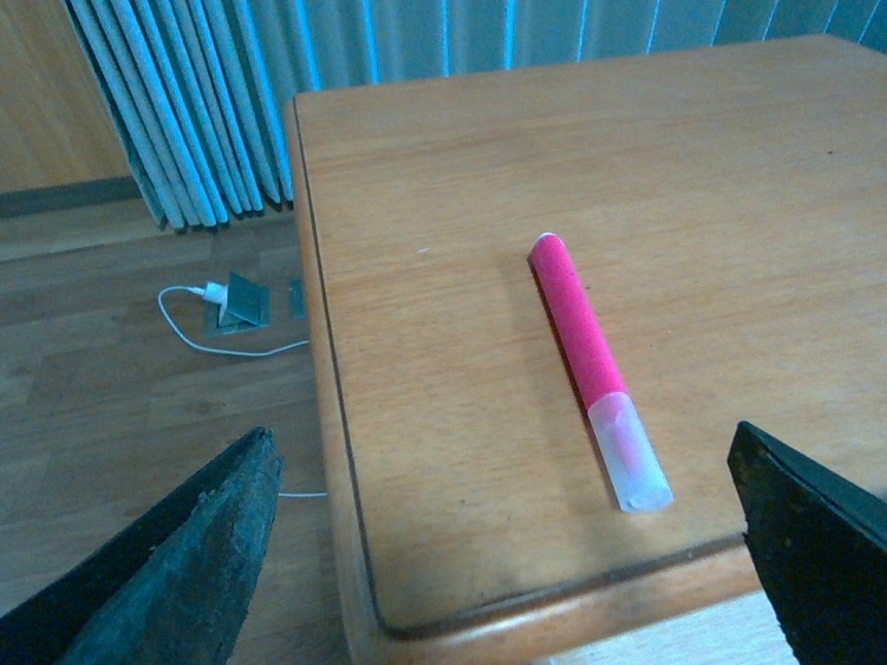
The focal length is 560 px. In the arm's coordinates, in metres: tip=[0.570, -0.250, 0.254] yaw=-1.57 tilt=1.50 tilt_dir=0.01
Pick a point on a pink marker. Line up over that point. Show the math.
Pink marker: at (596, 367)
Where the gripper would land: (481, 664)
Offset right in the image ≈ 0.045 m
Offset up in the image ≈ 0.085 m
Image right, in the arm's axes = (cos(yaw), sin(yaw)) = (cos(-1.57), sin(-1.57)) = (0.001, -1.000)
Image up, in the arm's axes = (-sin(yaw), cos(yaw)) = (1.000, 0.001)
Move = offset right * image right + offset up * image up = 0.045 * (0.001, -1.000) + 0.085 * (1.000, 0.001) = (0.085, -0.045) m
Target = tip + move = (0.570, -0.250) + (0.085, -0.045) = (0.655, -0.295) m
Distance to move = sqrt(0.085^2 + (-0.045)^2) = 0.096 m
Lined up to begin with (within 0.02 m)? 0.096 >= 0.02, so no
